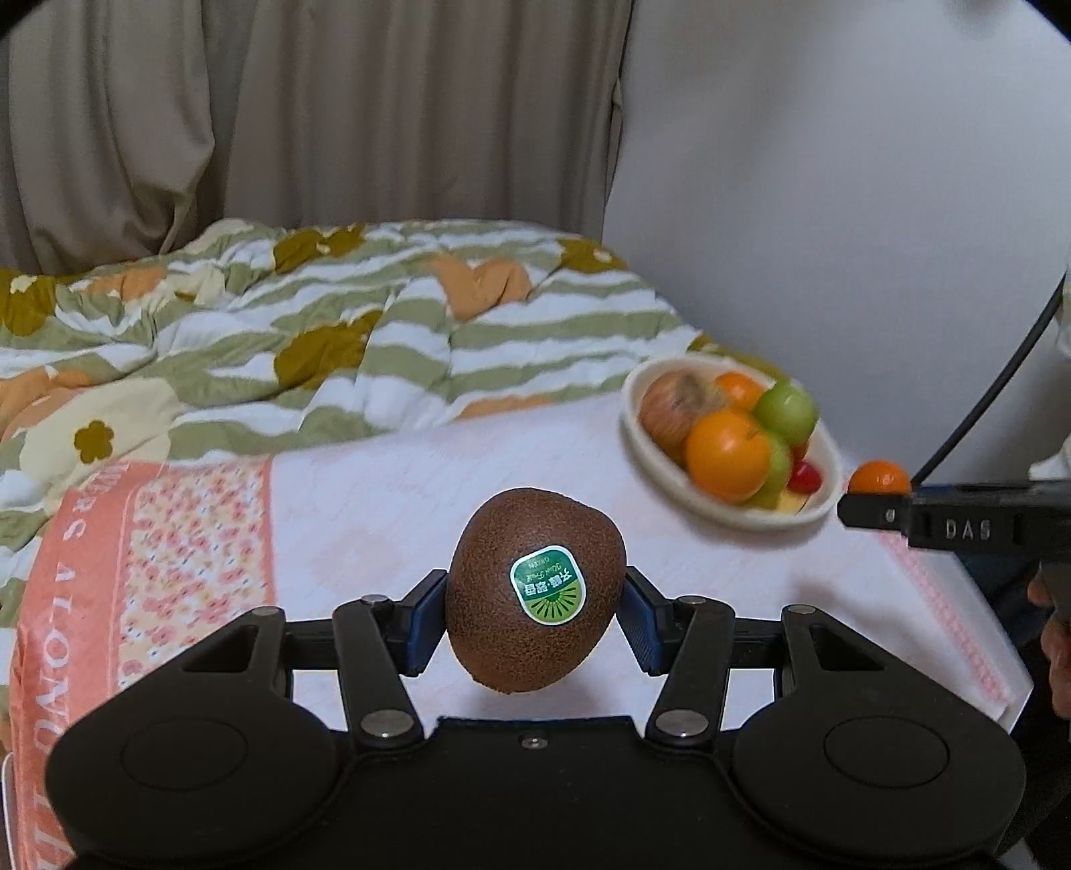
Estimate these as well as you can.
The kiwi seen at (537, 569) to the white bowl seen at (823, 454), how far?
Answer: About 36.5 cm
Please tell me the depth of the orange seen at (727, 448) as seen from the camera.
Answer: About 28.9 cm
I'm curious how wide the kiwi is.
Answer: About 4.7 cm
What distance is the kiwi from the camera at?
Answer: About 12.7 cm
